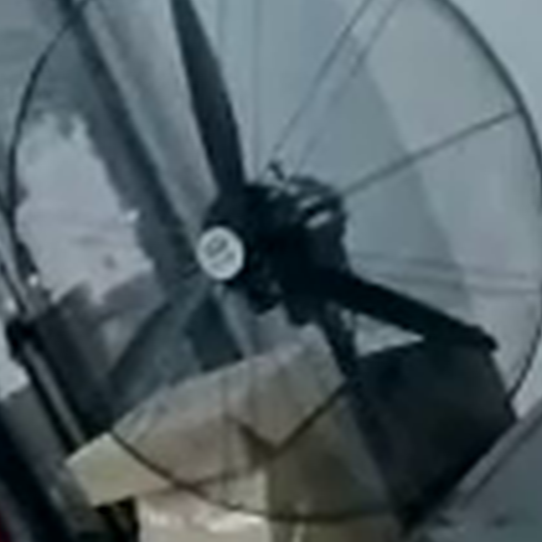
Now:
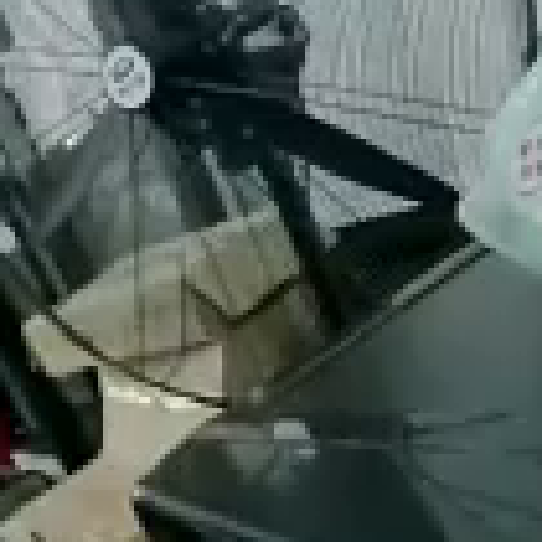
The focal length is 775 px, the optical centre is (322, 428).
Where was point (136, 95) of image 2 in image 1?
[228, 268]
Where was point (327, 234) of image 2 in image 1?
[363, 368]
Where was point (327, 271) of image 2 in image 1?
[365, 400]
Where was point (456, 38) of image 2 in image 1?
[487, 222]
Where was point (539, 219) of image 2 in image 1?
out of view
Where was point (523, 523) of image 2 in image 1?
out of view
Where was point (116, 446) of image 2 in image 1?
out of view
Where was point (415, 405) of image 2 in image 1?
out of view
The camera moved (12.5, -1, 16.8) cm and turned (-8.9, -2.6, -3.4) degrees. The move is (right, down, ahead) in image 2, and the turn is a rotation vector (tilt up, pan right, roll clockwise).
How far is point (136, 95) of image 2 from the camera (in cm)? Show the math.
Match in image 1: (228, 268)
Lens distortion: too large to triangulate
Depth ≈ 72.7 cm
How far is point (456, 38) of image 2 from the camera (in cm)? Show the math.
Match in image 1: (487, 222)
Lens distortion: too large to triangulate
Depth ≈ 63.6 cm
